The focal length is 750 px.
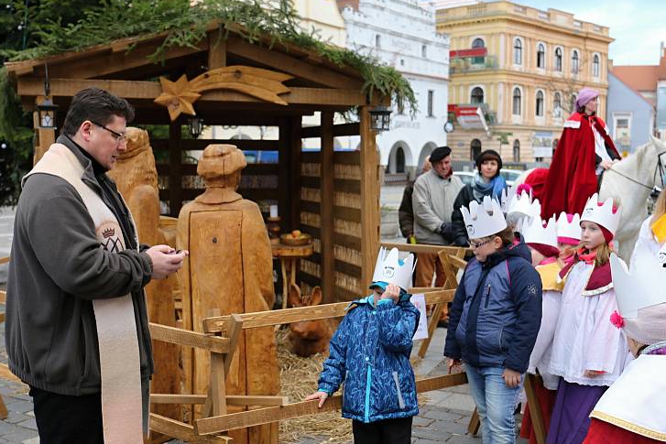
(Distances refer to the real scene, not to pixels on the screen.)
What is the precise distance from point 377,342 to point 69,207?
6.19ft

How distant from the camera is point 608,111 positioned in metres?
73.2

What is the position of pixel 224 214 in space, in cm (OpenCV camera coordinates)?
(-72, -5, 501)

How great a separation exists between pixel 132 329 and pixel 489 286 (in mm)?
2206

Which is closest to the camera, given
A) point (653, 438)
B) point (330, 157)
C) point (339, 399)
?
point (653, 438)

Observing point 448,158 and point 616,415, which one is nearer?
point 616,415

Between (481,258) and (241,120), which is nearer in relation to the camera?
(481,258)

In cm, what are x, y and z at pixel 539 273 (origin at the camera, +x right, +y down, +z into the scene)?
(132, 33, 483)

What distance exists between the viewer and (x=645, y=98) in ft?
245

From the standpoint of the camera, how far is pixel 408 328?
401 centimetres

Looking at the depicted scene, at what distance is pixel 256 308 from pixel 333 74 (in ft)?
10.3

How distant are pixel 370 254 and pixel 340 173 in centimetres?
128

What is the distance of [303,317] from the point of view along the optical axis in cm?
453

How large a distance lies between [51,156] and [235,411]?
2.63m

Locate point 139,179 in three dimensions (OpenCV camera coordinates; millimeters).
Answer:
(-1417, -309, 5518)

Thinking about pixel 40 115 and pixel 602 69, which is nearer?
pixel 40 115

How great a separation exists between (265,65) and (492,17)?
56222 millimetres

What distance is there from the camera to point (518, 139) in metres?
61.6

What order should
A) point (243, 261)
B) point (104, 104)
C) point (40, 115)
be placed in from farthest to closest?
point (40, 115) → point (243, 261) → point (104, 104)

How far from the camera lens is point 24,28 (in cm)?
1166

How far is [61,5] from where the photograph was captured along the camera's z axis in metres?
10.8

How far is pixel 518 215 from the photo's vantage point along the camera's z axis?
6480 millimetres

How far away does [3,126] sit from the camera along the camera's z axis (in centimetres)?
824
